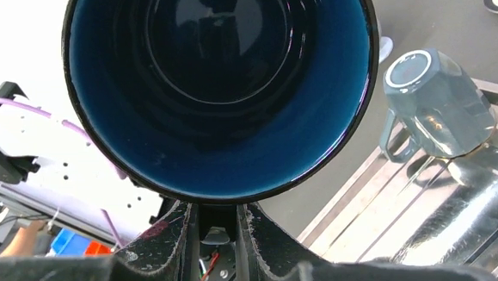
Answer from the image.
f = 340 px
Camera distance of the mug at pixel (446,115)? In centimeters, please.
approx. 33.9 cm

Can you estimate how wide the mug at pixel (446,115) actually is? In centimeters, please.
approx. 9.8 cm

